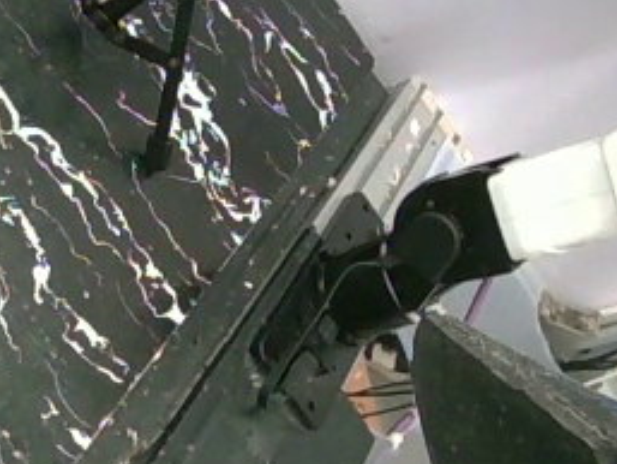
Question: How far off is the spot at pixel column 358, row 15 from whoever took this picture in millimeters?
Answer: 842mm

Question: Depth-wise, which is further back, the spot at pixel column 514, row 30 or the spot at pixel column 358, row 337?
Answer: the spot at pixel column 514, row 30

Question: Let me know the depth of the spot at pixel column 313, row 200. Give it in millimeters.
Answer: 694mm

Question: how far the spot at pixel column 526, row 126 from the spot at pixel column 358, row 15
Give it in millimeters.
Answer: 177mm

Question: what is distance between the spot at pixel column 562, row 22 and the spot at pixel column 358, row 337
Give it in millimeters.
Answer: 339mm

